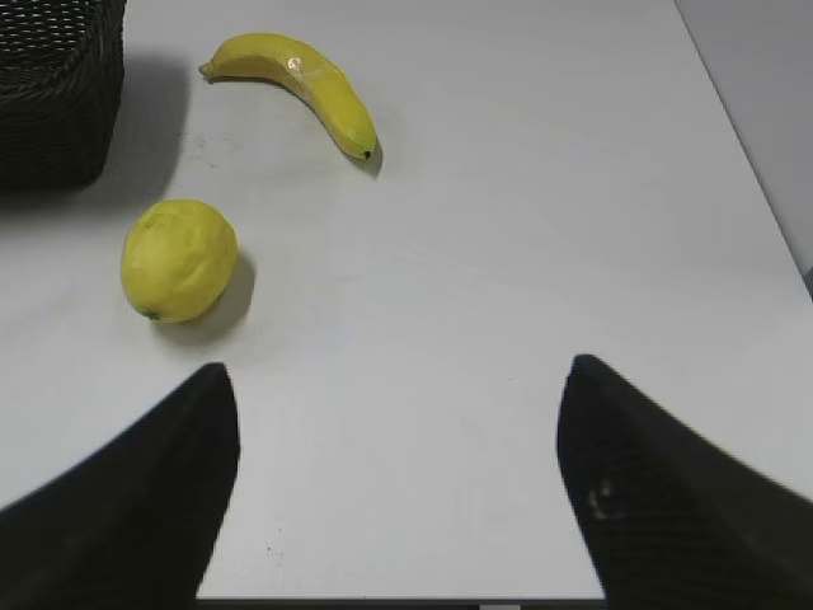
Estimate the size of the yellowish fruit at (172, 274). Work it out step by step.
Physical size ~ 8.0 cm
Opposite edges: (156, 319), (199, 201)
Apparent size = sqrt((199 - 156)**2 + (319 - 201)**2) = 126 px
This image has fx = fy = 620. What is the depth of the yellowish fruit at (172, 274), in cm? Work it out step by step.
Depth = focal length * physical size / apparent size = 620 * 8.0 / 126 = 39.4 cm
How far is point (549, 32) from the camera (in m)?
0.613
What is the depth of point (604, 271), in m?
0.429
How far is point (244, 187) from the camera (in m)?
0.497
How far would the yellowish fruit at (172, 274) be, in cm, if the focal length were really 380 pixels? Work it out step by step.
Depth = focal length * physical size / apparent size = 380 * 8.0 / 126 = 24.1 cm
